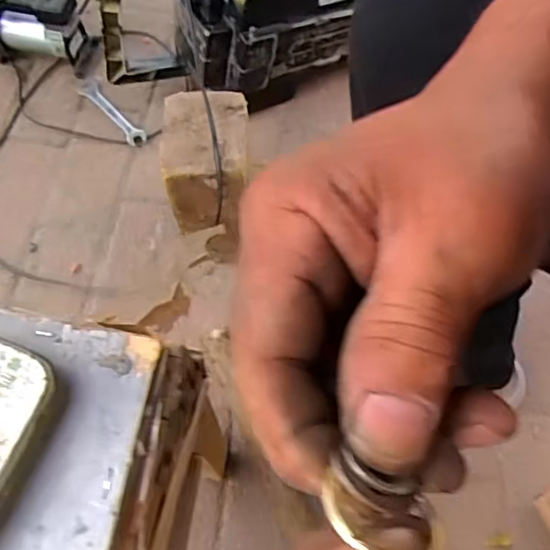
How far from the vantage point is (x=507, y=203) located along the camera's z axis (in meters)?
0.142

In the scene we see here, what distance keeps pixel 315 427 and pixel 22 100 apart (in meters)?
0.875

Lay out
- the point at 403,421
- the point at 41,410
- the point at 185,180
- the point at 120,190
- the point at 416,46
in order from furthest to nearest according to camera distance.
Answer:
the point at 120,190 > the point at 185,180 > the point at 416,46 > the point at 41,410 > the point at 403,421

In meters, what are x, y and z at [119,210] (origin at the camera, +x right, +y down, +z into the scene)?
(-0.208, -0.086, 0.816)

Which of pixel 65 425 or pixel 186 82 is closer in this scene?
pixel 65 425

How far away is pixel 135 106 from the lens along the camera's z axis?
908 millimetres

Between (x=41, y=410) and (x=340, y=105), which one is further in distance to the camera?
(x=340, y=105)

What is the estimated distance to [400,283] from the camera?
5.82 inches

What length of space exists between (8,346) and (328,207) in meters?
0.164

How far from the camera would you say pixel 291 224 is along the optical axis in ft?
0.522

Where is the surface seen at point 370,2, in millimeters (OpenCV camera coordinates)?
(61, -176, 395)

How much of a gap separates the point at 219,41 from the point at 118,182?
23.5 centimetres

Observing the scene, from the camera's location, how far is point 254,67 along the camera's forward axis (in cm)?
75.4

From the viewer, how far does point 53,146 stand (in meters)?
0.851

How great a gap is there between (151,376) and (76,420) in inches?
1.46

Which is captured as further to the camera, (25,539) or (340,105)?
(340,105)

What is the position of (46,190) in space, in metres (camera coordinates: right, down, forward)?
(-0.312, -0.115, 0.831)

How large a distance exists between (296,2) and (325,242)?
656 millimetres

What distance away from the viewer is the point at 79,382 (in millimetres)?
274

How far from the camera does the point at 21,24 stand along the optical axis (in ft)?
2.796

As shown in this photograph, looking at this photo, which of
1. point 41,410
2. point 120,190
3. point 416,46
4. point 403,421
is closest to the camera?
point 403,421

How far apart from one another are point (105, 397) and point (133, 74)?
2.092 feet

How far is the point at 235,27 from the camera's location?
0.718 metres
